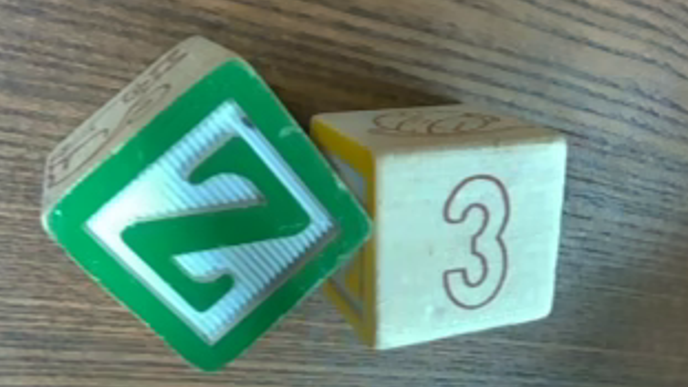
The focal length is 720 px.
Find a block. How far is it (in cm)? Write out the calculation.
Location: (202, 211)
Opposite edges: (104, 287), (295, 122)
Size in pixels = √((295 - 104)² + (287 - 122)²) = 252 px
Physical size ≈ 3.0 cm
Distance from the camera = focal length × physical size / size in pixels = 720 × 3.0 / 252 = 8.6 cm
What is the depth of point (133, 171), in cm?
8.2
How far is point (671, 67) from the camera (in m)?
0.143
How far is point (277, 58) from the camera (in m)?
0.114
